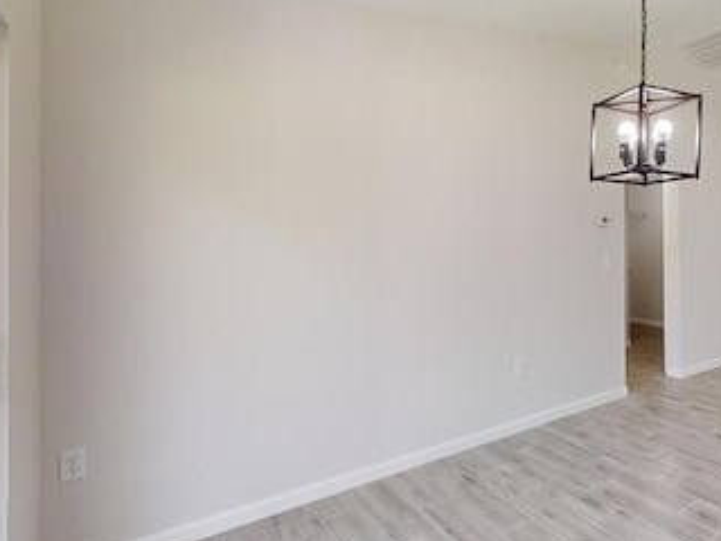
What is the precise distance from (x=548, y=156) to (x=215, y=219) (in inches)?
85.4

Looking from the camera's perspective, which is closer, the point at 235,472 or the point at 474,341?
the point at 235,472

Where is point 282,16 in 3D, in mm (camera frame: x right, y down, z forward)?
(-340, -1249, 2619)

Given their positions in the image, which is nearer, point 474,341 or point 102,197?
point 102,197

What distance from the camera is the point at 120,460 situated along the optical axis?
251cm

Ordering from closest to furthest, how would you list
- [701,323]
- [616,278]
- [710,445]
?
1. [710,445]
2. [616,278]
3. [701,323]

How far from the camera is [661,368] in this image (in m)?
4.63

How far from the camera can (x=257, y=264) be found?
104 inches

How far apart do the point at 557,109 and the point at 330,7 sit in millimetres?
1685

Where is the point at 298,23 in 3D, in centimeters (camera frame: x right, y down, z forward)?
(-27, -123, 265)

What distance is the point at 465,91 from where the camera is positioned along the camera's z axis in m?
3.06

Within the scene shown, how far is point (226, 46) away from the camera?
2.54 metres

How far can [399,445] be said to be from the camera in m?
3.02

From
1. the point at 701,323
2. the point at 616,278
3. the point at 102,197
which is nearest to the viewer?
the point at 102,197

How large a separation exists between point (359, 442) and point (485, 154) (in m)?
1.83

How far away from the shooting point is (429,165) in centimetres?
297

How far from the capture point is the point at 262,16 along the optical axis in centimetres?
258

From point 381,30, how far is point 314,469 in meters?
2.35

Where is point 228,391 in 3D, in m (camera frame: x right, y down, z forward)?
(-0.55, 0.54, 2.64)

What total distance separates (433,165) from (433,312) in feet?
2.83

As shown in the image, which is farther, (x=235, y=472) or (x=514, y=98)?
(x=514, y=98)

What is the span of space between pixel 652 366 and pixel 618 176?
3.31 meters

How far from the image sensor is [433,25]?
2944 millimetres
